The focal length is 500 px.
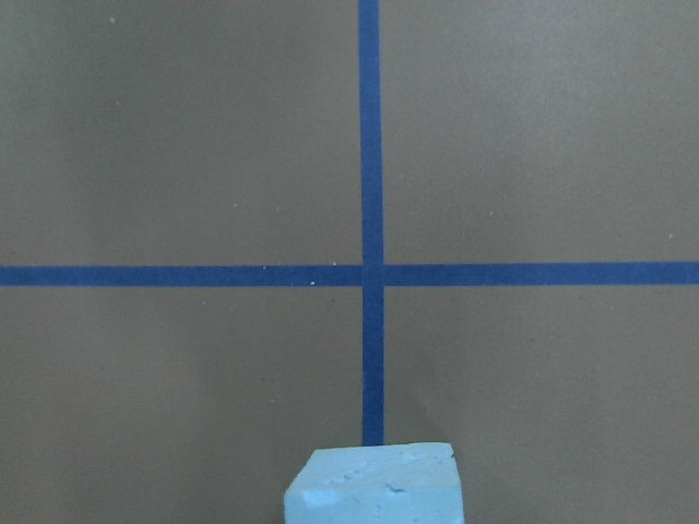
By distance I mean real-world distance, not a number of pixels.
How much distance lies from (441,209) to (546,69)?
87 mm

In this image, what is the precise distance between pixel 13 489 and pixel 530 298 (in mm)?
292

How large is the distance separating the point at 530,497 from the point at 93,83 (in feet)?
1.030

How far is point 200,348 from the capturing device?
0.867ft

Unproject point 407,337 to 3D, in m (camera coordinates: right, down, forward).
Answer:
(0.029, 0.039, 0.251)

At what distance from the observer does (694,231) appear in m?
0.238

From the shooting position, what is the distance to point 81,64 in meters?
0.282

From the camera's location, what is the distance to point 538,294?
0.244 metres

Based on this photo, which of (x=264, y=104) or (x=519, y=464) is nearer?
(x=519, y=464)

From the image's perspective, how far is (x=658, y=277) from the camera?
238 millimetres

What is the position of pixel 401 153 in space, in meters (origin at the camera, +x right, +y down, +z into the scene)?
(0.026, -0.055, 0.258)

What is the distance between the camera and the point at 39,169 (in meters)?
0.281

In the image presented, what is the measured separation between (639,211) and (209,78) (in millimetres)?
229

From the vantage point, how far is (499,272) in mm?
247

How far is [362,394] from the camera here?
0.252 meters

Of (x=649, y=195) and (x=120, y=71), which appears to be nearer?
(x=649, y=195)

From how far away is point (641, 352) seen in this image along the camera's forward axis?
237mm

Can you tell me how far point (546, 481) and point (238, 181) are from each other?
0.214 metres

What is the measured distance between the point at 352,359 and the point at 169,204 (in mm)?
128

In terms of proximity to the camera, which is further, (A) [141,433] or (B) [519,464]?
(A) [141,433]

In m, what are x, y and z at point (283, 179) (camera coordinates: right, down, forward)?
(-0.035, -0.042, 0.264)
